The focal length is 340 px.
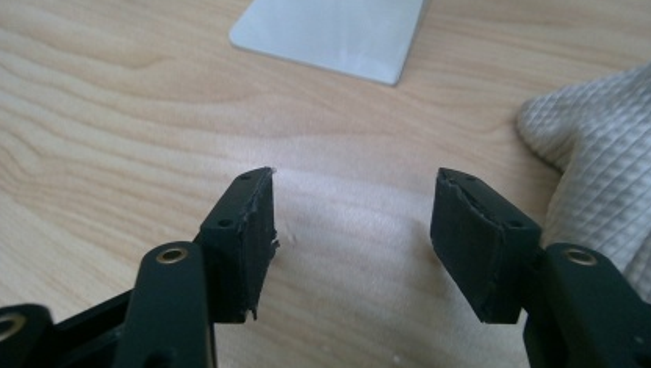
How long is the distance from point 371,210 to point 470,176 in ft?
0.13

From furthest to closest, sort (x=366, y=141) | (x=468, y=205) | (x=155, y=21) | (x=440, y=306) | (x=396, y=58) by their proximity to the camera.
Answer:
1. (x=155, y=21)
2. (x=396, y=58)
3. (x=366, y=141)
4. (x=440, y=306)
5. (x=468, y=205)

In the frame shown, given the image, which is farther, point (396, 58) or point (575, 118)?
point (396, 58)

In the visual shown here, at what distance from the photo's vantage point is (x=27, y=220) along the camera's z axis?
12.2 centimetres

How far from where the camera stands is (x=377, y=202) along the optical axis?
120 mm

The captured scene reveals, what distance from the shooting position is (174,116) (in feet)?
0.47

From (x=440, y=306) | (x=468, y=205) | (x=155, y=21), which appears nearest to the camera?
(x=468, y=205)

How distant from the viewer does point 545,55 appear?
5.96 inches

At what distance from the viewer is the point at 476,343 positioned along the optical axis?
97 mm

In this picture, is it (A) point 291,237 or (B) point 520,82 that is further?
(B) point 520,82

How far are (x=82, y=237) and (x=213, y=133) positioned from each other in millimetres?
59

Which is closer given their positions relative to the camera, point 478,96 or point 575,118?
point 575,118

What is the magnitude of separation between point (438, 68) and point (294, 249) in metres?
0.10

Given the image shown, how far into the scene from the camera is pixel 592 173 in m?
0.10

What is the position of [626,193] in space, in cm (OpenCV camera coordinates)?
(8.1, 0.3, 9.0)

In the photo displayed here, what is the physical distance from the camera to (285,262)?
0.363 feet

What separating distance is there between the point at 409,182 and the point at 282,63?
8.0 centimetres

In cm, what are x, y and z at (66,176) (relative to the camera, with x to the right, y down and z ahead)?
(-10.0, -0.3, 13.0)

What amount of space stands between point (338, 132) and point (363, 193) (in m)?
0.03

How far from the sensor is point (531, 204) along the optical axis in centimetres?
11.7

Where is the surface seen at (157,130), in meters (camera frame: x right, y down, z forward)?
(-0.069, -0.022, 0.139)

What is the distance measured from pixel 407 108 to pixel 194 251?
0.342ft

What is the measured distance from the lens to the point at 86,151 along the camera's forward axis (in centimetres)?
13.6
